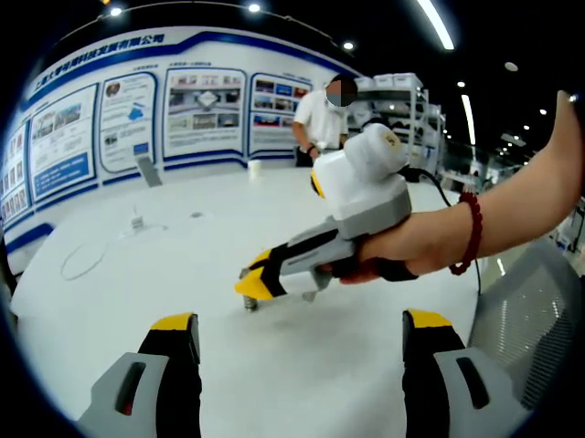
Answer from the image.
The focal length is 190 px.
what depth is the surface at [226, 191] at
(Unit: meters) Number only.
0.71
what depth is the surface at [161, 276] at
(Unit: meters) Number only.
0.25
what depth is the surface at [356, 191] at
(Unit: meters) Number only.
0.13
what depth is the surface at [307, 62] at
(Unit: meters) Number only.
2.13
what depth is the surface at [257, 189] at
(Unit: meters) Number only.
0.74
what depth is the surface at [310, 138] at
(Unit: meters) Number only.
1.45
